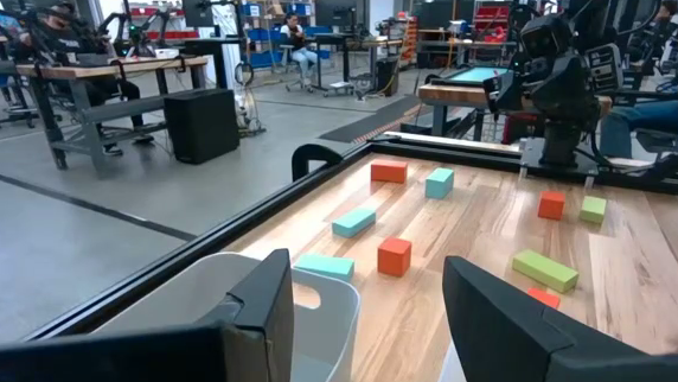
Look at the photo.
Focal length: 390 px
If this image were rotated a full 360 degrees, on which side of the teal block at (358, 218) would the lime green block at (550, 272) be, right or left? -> right
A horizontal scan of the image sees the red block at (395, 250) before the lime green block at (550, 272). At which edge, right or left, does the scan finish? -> right
